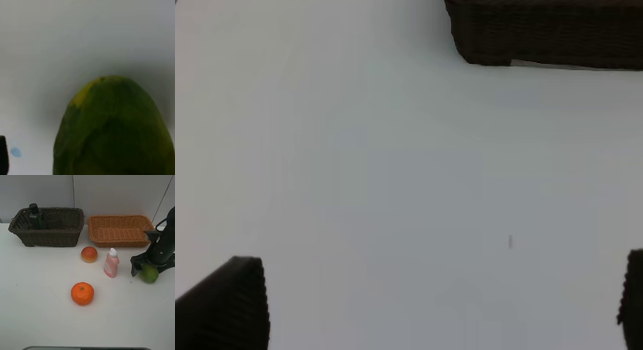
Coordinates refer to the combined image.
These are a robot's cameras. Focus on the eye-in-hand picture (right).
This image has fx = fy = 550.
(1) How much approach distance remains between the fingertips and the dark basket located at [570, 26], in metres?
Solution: 0.382 metres.
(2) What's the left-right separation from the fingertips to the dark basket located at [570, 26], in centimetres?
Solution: Right by 12.3 centimetres.
